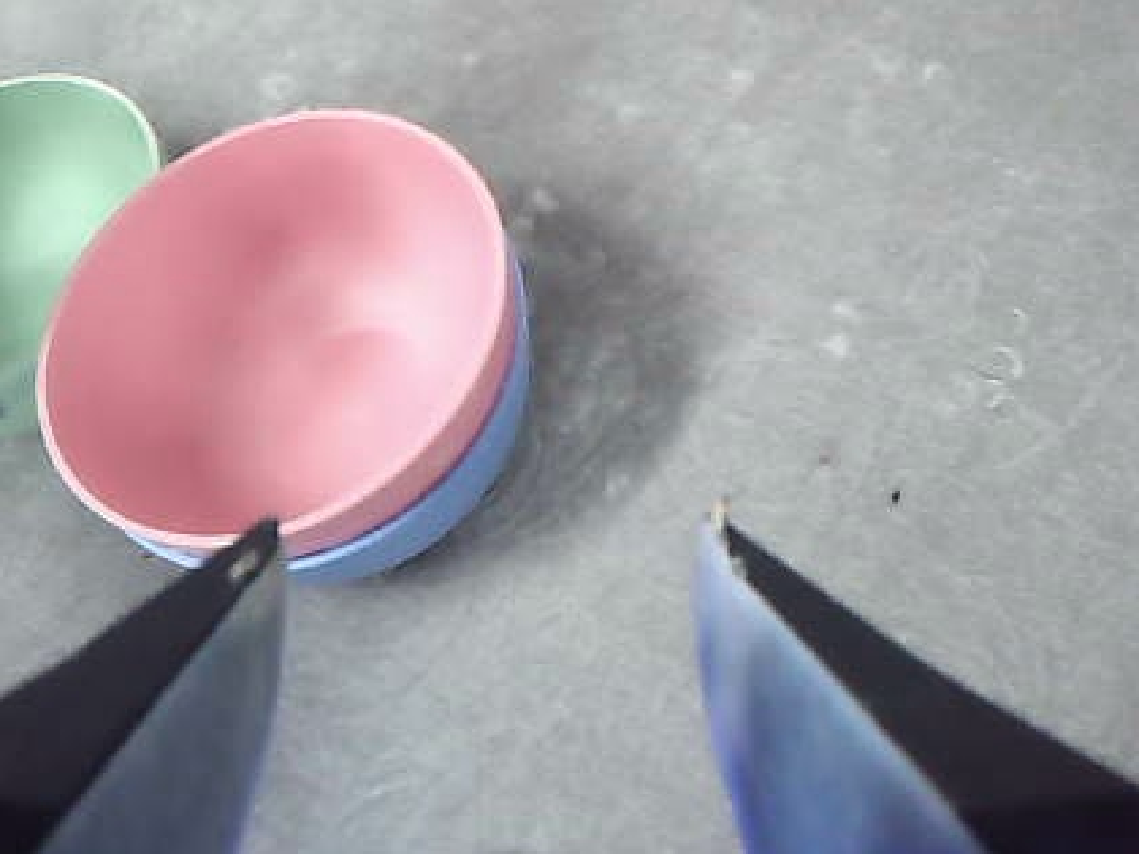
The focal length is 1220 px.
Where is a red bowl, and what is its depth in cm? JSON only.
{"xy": [283, 337], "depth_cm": 43.5}
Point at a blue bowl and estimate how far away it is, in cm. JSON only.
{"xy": [421, 527], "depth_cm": 35.8}
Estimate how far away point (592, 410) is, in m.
0.417
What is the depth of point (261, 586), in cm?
11.3
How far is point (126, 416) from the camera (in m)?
0.392
